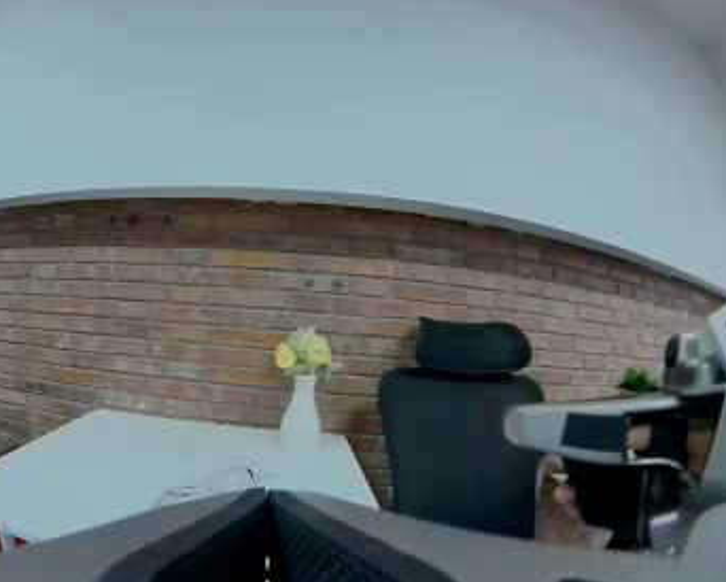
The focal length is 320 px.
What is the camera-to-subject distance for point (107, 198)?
74.9 centimetres

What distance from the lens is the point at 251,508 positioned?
0.083 m

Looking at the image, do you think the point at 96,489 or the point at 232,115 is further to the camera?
the point at 232,115

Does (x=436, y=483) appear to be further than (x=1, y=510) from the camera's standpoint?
Yes

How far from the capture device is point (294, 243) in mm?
940

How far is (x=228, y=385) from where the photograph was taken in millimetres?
857

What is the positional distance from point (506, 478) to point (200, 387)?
36.29 inches

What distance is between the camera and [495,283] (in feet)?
3.585

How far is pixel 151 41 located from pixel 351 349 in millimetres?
1168

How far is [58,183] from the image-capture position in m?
0.653

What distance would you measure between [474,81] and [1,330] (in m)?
1.826

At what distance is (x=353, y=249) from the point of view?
0.981 metres

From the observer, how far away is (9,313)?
679mm

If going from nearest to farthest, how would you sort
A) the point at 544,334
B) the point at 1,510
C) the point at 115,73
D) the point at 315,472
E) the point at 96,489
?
the point at 1,510
the point at 96,489
the point at 315,472
the point at 115,73
the point at 544,334

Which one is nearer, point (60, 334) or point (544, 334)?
point (60, 334)

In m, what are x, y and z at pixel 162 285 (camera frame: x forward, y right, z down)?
(0.834, -0.591, -0.029)

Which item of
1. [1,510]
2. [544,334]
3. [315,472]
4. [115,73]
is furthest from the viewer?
[544,334]

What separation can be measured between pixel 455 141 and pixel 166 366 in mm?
1085

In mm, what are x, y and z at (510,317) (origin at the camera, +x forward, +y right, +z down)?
(1100, 499, 80)

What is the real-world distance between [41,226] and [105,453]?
842 mm

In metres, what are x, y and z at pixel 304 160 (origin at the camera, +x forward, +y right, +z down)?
(0.828, -0.141, -0.349)

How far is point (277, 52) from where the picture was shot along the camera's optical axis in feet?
2.734

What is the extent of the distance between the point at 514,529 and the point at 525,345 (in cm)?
52.2
